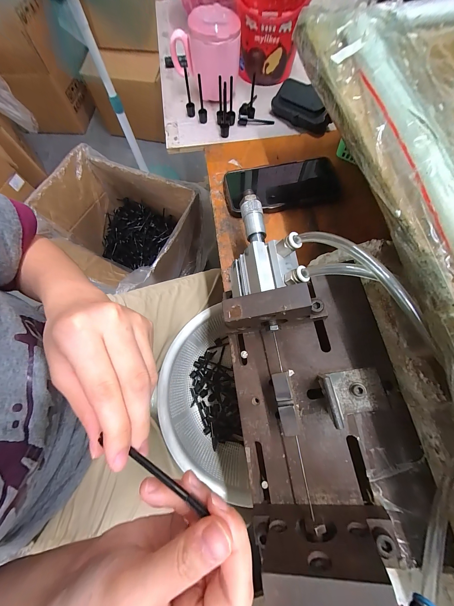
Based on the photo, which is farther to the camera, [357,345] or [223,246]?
[223,246]

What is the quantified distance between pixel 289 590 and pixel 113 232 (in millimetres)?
1091

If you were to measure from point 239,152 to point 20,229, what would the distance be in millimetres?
321

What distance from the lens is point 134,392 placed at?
0.426 feet

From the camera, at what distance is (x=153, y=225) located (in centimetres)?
87.3

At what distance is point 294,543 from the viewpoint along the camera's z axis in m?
0.15

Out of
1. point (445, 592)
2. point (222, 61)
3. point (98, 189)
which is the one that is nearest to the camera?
point (445, 592)

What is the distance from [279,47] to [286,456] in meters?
0.59

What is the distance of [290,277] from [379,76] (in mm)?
177

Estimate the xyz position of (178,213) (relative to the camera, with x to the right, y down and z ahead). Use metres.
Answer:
(-0.194, -0.361, 0.872)

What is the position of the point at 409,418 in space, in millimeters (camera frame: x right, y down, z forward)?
(152, 96, 181)

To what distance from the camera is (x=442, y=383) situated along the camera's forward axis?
7.70 inches

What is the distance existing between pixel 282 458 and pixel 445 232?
0.22 m

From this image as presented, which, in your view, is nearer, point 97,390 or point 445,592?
point 97,390

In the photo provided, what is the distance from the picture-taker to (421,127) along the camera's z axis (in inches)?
5.86

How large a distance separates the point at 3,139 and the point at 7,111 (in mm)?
136

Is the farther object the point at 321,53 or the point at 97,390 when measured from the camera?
the point at 321,53

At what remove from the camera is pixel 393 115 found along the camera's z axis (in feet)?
0.53

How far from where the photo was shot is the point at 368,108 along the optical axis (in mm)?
176

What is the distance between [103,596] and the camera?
105 mm

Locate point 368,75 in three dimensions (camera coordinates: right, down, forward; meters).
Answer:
(0.118, -0.190, 0.182)

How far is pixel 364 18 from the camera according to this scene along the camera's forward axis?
0.643ft

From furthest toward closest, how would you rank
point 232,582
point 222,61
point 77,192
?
1. point 77,192
2. point 222,61
3. point 232,582
